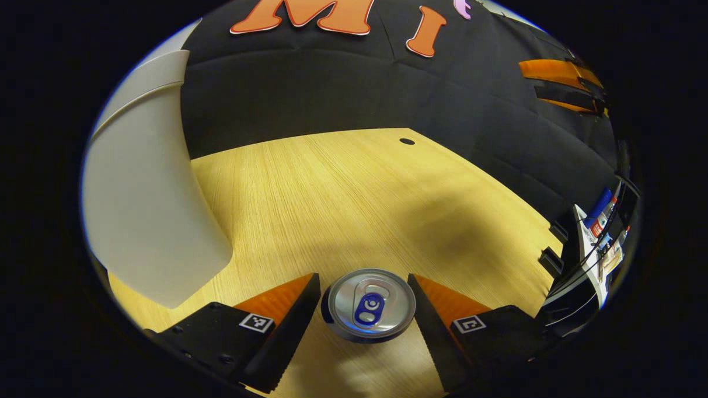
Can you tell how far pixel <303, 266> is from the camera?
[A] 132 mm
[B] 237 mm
[B]

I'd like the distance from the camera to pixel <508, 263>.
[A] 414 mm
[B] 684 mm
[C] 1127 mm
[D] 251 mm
[D]

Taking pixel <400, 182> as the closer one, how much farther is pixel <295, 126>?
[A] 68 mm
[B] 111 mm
[B]

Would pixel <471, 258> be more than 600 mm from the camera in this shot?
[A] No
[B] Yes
[A]

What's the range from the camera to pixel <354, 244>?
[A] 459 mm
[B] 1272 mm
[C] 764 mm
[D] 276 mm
[D]

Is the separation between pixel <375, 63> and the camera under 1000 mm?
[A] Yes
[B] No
[A]

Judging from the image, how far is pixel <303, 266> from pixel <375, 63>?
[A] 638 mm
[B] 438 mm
[A]

